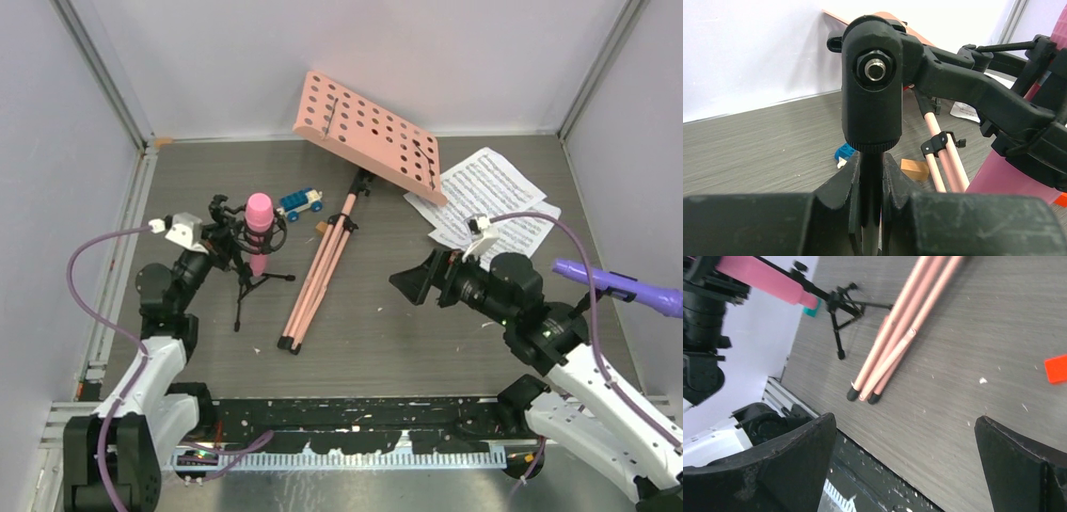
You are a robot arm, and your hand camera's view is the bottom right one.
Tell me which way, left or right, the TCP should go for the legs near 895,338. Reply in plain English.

With the gripper as reference, the legs near 895,338 sits to the left.

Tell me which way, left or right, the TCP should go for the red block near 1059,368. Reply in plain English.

With the gripper as reference, the red block near 1059,368 sits to the right.

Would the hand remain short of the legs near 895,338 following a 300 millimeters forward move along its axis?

No

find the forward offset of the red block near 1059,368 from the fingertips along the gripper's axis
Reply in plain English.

The red block near 1059,368 lies ahead of the gripper tips, along the gripper axis, by 0.099 meters.

